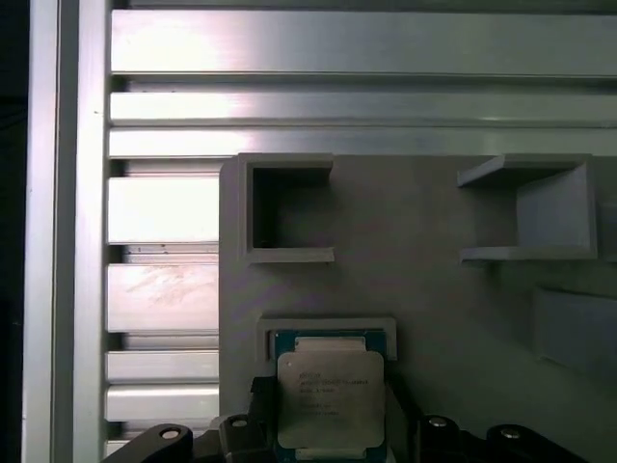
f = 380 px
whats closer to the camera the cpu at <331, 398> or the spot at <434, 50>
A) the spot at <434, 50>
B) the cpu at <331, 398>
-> B)
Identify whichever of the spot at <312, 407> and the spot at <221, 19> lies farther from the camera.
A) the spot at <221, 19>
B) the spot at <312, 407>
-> A)
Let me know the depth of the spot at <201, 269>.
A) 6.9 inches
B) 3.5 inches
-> A)
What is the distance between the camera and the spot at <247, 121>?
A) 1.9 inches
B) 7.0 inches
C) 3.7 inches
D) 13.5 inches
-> B)
